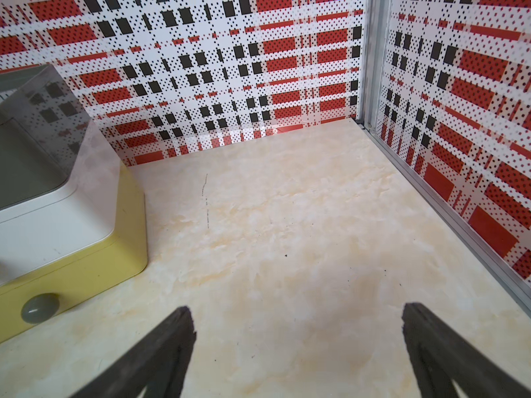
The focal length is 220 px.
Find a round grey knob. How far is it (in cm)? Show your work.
Location: (41, 305)
Edges: (35, 296), (45, 320)
Apparent size = √((45 − 35)² + (320 − 296)²) = 26 px
Actual size ≈ 2.7 cm
Depth = focal length × actual size ÷ apparent size = 220 × 2.7 ÷ 26 = 22.8 cm
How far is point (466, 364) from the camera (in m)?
0.07
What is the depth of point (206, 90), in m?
0.50
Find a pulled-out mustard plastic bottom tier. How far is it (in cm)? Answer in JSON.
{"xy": [83, 274], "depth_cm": 26.6}
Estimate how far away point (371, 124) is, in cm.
59.0
